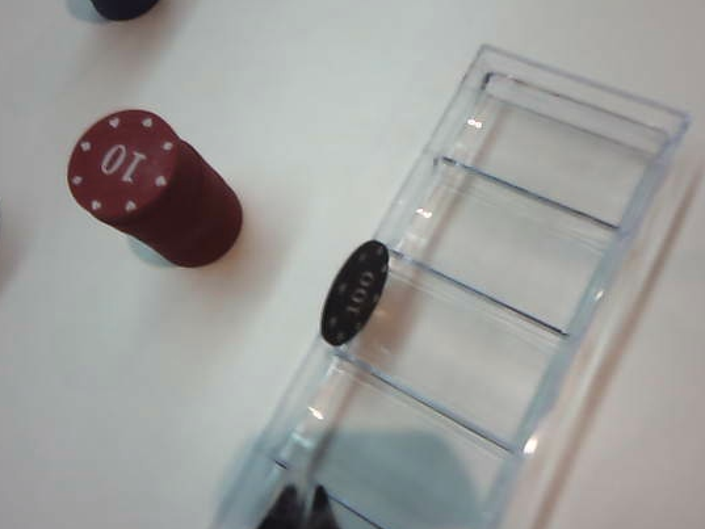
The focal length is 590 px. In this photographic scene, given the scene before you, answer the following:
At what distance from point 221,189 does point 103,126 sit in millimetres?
45

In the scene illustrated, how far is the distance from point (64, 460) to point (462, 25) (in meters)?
0.23

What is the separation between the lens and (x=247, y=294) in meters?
0.23

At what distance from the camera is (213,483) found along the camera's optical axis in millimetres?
213

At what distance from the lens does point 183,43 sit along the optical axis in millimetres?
278

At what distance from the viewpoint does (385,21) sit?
10.19 inches

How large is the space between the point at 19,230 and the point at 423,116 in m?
0.18

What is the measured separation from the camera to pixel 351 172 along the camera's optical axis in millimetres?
240

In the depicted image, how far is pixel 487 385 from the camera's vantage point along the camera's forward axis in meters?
0.20

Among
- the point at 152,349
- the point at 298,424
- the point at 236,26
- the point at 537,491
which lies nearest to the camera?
the point at 537,491

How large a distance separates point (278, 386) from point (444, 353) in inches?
2.43

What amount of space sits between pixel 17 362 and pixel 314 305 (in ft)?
0.41

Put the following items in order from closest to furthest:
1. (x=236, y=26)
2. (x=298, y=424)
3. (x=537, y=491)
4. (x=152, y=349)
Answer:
(x=537, y=491)
(x=298, y=424)
(x=152, y=349)
(x=236, y=26)

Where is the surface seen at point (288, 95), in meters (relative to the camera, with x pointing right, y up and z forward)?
(-0.028, 0.073, 0.258)

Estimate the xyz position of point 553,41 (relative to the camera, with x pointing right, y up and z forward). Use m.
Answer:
(0.080, 0.089, 0.239)

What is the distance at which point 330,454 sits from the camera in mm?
207

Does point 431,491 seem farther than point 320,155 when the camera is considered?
No

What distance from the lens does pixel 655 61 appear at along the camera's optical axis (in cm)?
22.8

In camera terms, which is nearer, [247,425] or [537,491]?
[537,491]

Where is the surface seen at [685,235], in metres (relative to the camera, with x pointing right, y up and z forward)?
(0.115, 0.010, 0.205)

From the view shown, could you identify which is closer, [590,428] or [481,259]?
[590,428]

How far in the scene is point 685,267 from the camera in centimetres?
20.2
